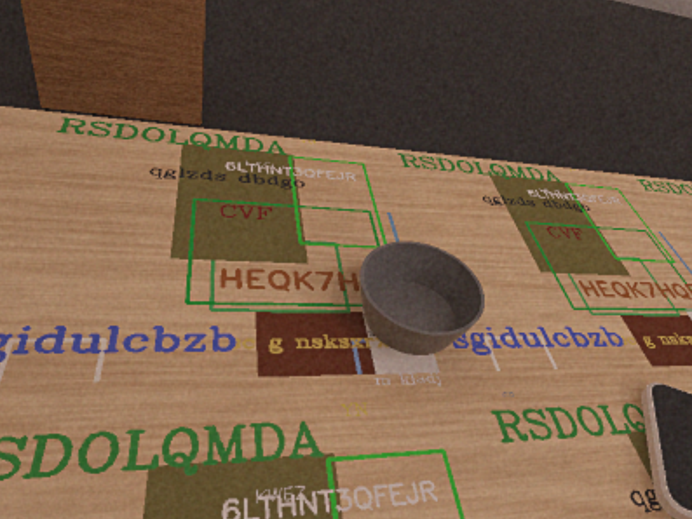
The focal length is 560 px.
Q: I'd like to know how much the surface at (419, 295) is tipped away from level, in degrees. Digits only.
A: 1
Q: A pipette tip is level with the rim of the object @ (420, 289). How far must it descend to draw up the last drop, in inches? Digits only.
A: 0.8
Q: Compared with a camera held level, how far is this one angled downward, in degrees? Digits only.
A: 42
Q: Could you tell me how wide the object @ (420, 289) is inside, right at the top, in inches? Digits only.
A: 2.3
